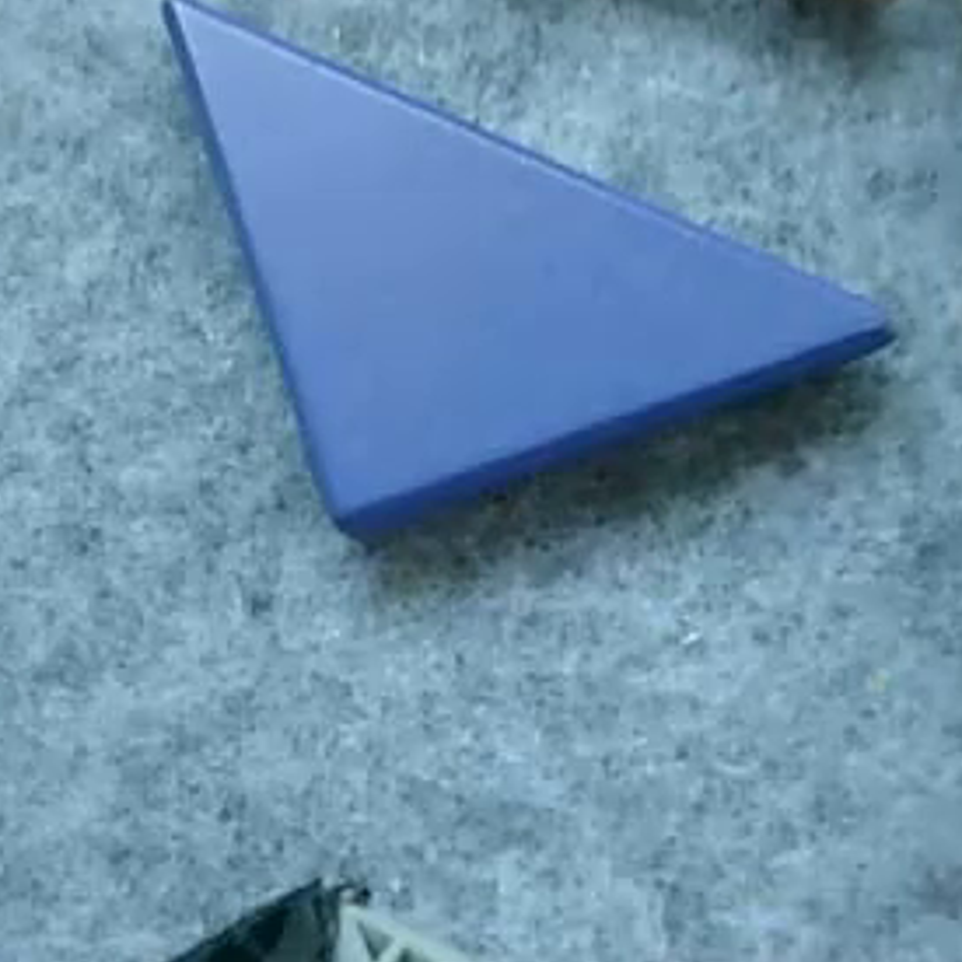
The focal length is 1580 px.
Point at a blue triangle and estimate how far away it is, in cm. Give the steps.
Location: (487, 313)
Edge pixels: (365, 536), (534, 155)
Size in the image = sqrt((534 - 365)**2 + (536 - 155)**2) = 417 px
Real size ~ 3.3 cm
Distance = focal length * real size / size in the image = 1580 * 3.3 / 417 = 12.5 cm
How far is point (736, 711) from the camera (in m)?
0.129
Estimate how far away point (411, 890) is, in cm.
13.2
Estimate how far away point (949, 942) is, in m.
0.126
